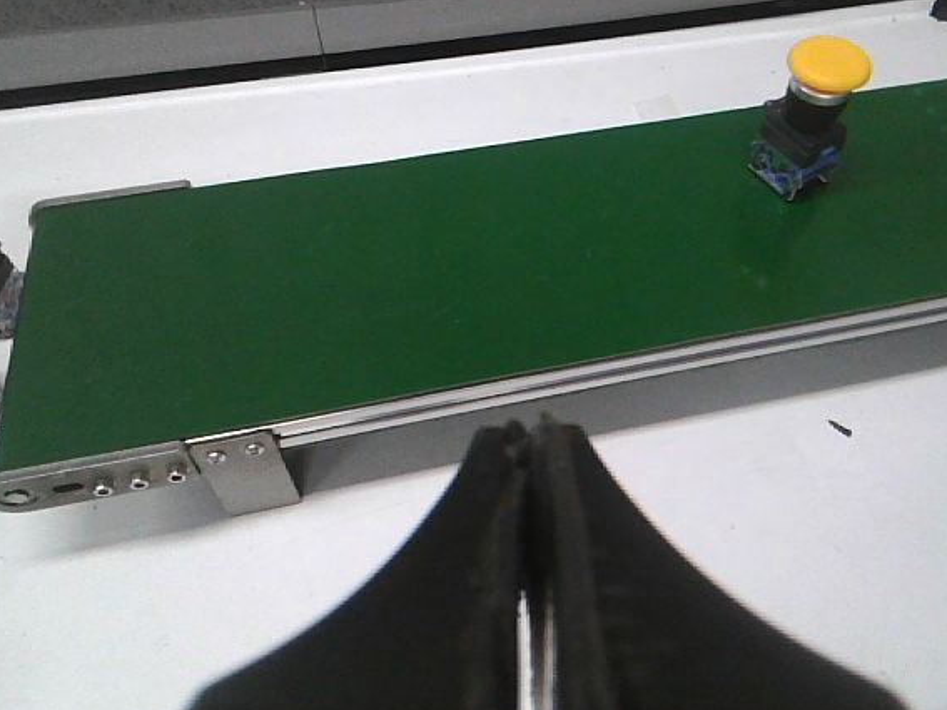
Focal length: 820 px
If the robot finishes with the yellow-topped button located at [824, 62] and moves on to the metal bracket located at [246, 471], is its sideways motion in the image to the right or left? left
Does the left side of the frame lie nearer to the metal bracket located at [246, 471] than the right side does? yes
For a person standing where the camera is and facing the same way, which hand, right or left, is farther from the yellow-topped button located at [824, 62]? left
